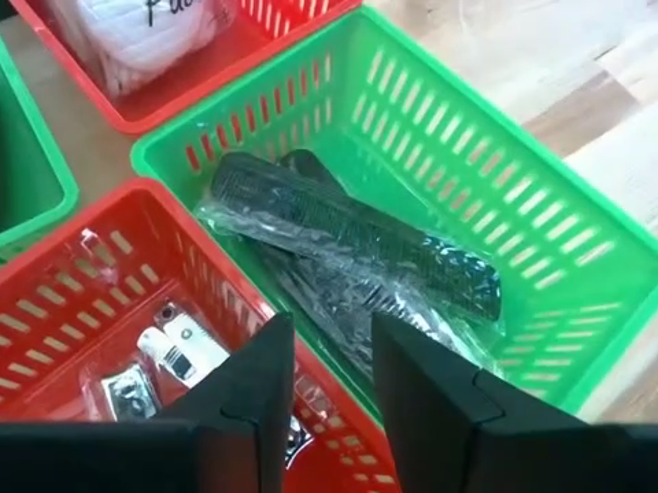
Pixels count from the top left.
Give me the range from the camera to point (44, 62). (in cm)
22.3 cm
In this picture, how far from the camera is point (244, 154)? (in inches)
6.9 in
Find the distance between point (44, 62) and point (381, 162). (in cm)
18.4 cm
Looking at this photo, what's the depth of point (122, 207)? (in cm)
13.7 cm
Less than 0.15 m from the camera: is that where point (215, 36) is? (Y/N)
N
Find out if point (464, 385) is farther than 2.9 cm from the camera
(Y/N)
Y
